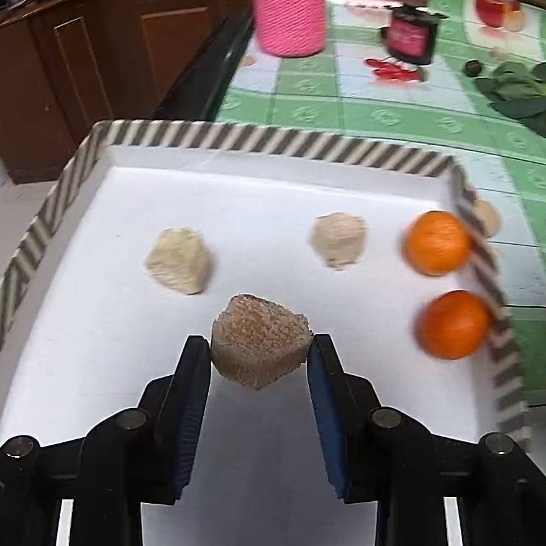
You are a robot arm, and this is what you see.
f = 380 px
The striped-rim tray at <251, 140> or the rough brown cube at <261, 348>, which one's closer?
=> Of the rough brown cube at <261, 348> and the striped-rim tray at <251, 140>, nearest the camera position is the rough brown cube.
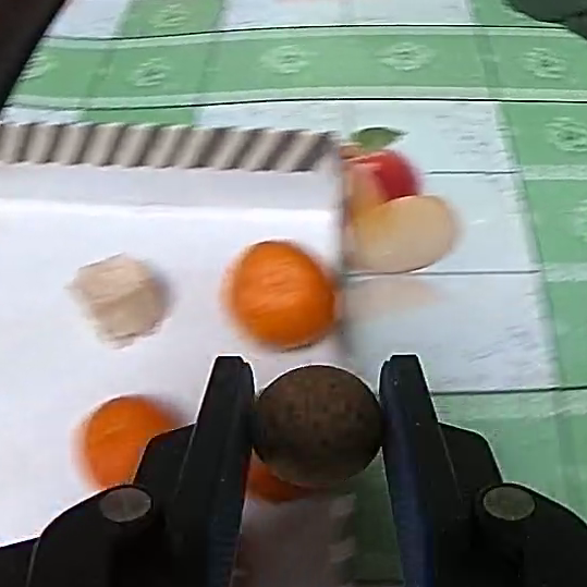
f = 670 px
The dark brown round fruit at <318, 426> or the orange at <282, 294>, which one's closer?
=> Of the orange at <282, 294> and the dark brown round fruit at <318, 426>, nearest the camera position is the dark brown round fruit.
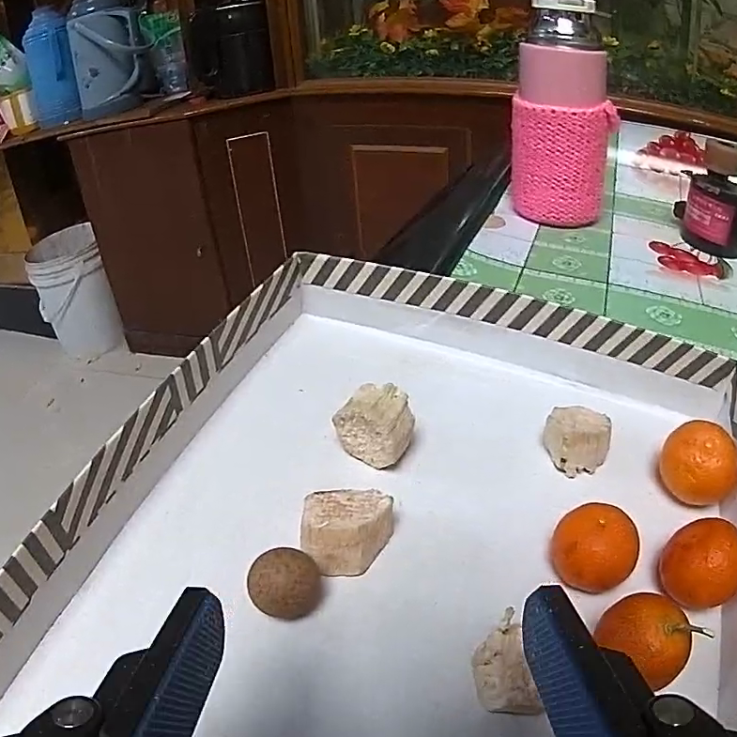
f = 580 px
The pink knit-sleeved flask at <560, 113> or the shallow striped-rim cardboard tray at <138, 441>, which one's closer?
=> Of the shallow striped-rim cardboard tray at <138, 441> and the pink knit-sleeved flask at <560, 113>, nearest the camera position is the shallow striped-rim cardboard tray.
